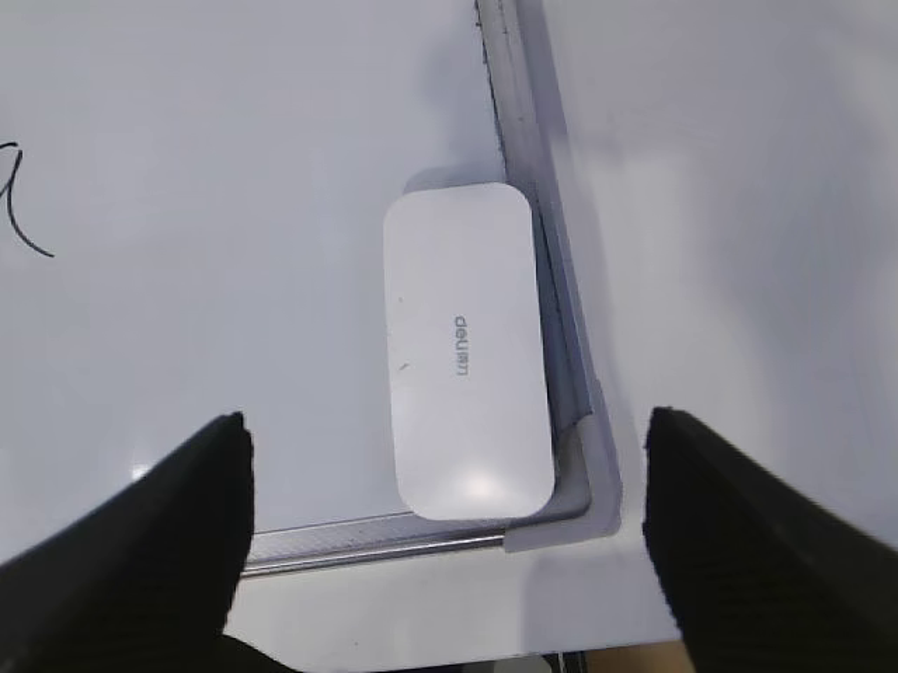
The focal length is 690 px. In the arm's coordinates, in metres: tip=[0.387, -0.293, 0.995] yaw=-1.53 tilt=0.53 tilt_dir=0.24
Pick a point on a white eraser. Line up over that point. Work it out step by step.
White eraser: at (462, 351)
Spot straight below the gripper: (482, 410)
Gap right in the image ≈ -0.008 m
Gap up in the image ≈ 0.023 m
Image right, in the arm's axes = (cos(yaw), sin(yaw)) = (cos(-1.53), sin(-1.53)) = (0.041, -0.999)
Image up, in the arm's axes = (-sin(yaw), cos(yaw)) = (0.999, 0.041)
Move = gap right * image right + gap up * image up = -0.008 * (0.041, -0.999) + 0.023 * (0.999, 0.041) = (0.023, 0.009) m
New position = tip + move = (0.387, -0.293) + (0.023, 0.009) = (0.410, -0.284) m
Distance to move = sqrt(0.023^2 + 0.009^2) = 0.025 m
Already lined up (within 0.02 m)? 0.025 >= 0.02, so no
